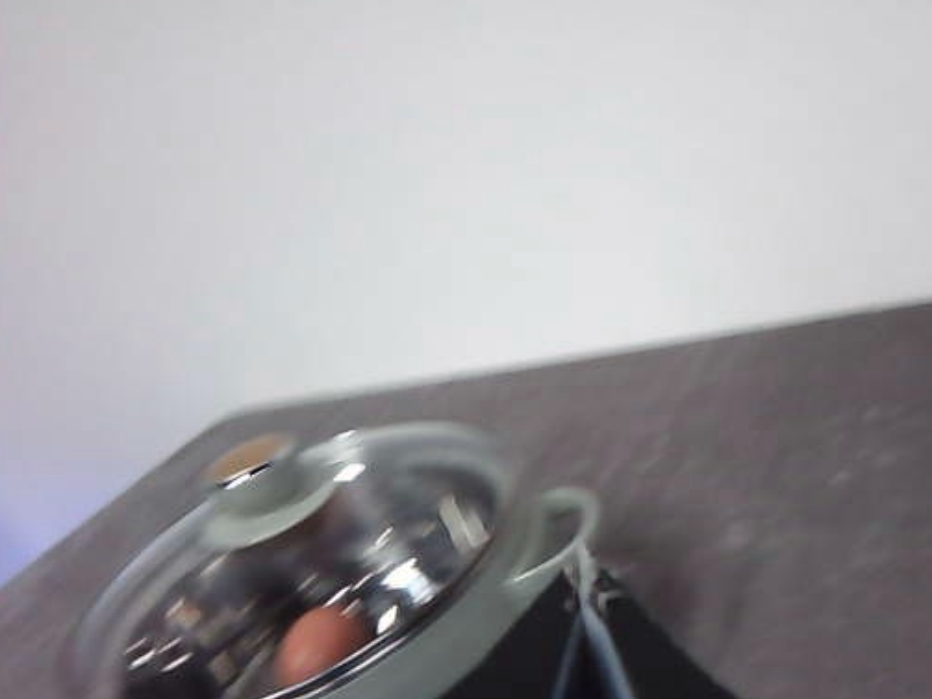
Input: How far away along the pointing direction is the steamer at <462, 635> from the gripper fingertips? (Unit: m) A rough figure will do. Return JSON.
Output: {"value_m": 0.18}
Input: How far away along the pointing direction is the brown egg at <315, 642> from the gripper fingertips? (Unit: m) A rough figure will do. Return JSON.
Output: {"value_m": 0.26}
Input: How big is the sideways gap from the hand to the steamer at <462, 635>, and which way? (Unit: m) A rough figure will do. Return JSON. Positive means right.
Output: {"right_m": -0.05}
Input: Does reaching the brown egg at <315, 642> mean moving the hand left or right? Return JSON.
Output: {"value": "left"}
